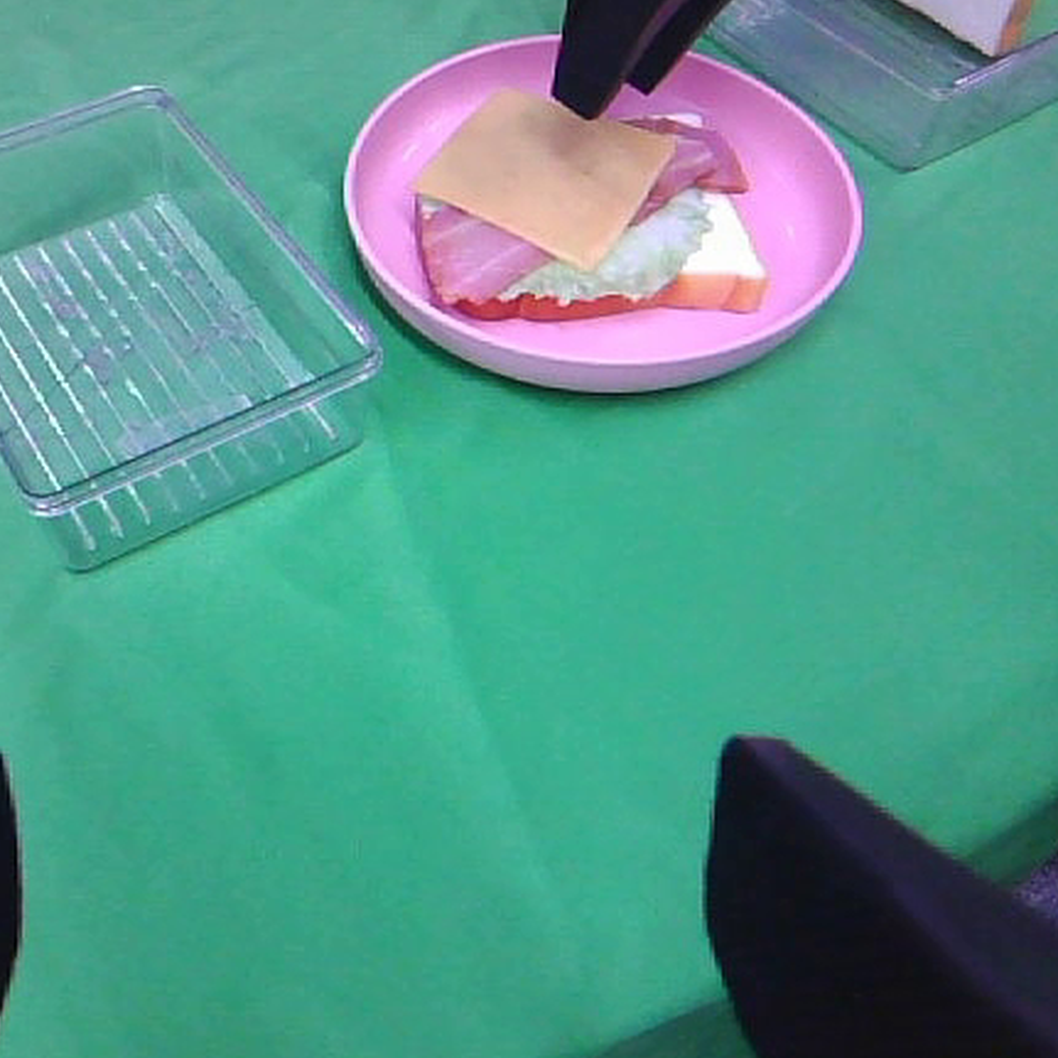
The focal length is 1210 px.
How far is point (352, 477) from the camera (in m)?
0.451
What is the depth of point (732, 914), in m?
0.114
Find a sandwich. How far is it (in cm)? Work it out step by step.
Pixel: (556, 214)
Endpoints: (416, 206), (737, 206)
Span in the image = 737 − 416 = 321 px
Real span ≈ 13.4 cm
Distance = focal length × real span ÷ span in the image = 1210 × 13.4 ÷ 321 = 50.5 cm
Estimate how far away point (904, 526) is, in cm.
43.4
